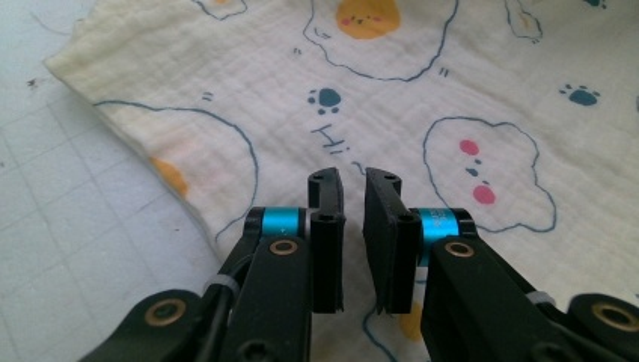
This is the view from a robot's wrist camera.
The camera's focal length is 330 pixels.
### The cloth at column 422, row 77 or point column 353, row 270: which one is farther away from the camera?
The cloth at column 422, row 77

### Point column 193, row 315 or point column 579, row 65: which one is farther away from the camera?
Point column 579, row 65

### Point column 235, row 275 or point column 478, row 88: which one is farther away from the camera?
Point column 478, row 88

### Point column 335, row 290 or point column 615, row 101: which one is farther away from the camera?
Point column 615, row 101

